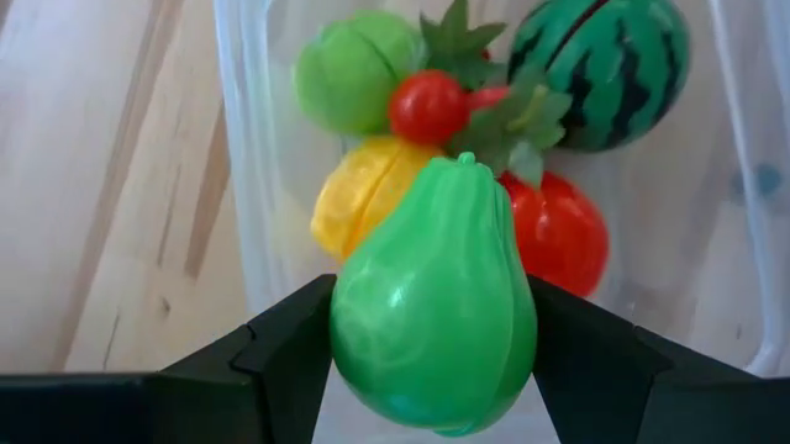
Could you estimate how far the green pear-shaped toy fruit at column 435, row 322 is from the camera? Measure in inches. Roughly 2.9 in from the viewpoint.
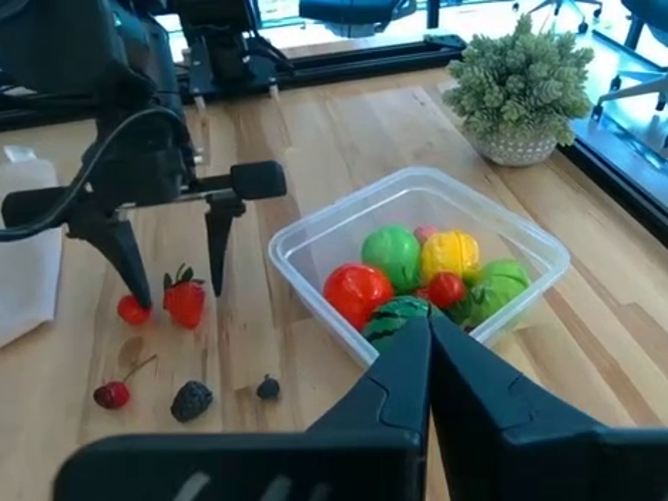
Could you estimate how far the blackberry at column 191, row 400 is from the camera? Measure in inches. Roughly 12.4 in from the viewpoint.
